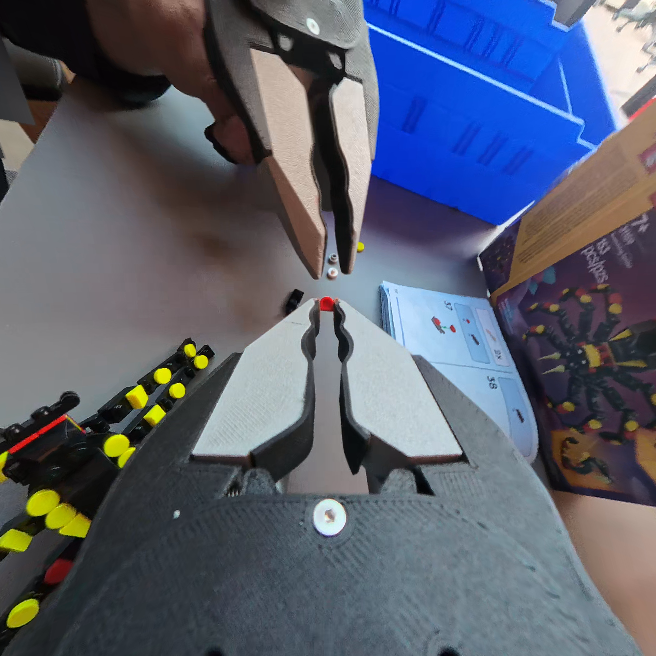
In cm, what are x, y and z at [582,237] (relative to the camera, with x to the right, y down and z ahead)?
(16.3, -5.8, 17.6)

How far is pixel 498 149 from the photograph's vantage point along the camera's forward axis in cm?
22.2

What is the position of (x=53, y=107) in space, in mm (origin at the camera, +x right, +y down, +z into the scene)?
(-631, -506, 632)

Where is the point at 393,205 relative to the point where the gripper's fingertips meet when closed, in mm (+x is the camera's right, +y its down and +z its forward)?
(64, -106, 116)

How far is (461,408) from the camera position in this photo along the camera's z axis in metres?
0.076

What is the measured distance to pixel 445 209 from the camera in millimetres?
284

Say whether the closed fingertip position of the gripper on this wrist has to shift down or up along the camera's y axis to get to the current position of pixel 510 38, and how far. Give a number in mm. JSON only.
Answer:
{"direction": "up", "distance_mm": 302}

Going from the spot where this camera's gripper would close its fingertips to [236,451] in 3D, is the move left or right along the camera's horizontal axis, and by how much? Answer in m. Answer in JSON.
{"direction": "left", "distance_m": 0.021}

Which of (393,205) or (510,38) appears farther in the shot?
(510,38)

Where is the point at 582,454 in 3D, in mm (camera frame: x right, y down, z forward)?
(161, 80, 174)

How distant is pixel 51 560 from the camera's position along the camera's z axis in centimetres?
11.0

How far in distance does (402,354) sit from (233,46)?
0.141m

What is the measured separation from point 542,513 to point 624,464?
162 mm

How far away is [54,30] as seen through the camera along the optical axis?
0.663ft

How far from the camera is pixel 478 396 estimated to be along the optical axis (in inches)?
7.53

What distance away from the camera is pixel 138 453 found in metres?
0.064

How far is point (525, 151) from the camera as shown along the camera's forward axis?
218mm

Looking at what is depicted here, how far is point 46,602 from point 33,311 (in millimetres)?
145

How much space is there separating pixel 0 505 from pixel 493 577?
20.5 cm

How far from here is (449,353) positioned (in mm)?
202

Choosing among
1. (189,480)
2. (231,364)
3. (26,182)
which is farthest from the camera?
(26,182)

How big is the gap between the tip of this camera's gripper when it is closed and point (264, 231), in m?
0.109

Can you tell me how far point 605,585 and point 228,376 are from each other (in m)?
0.275

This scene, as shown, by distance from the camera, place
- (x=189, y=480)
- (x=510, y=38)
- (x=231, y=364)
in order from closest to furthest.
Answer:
1. (x=189, y=480)
2. (x=231, y=364)
3. (x=510, y=38)

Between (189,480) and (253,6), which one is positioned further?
(253,6)

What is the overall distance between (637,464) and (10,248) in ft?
1.276
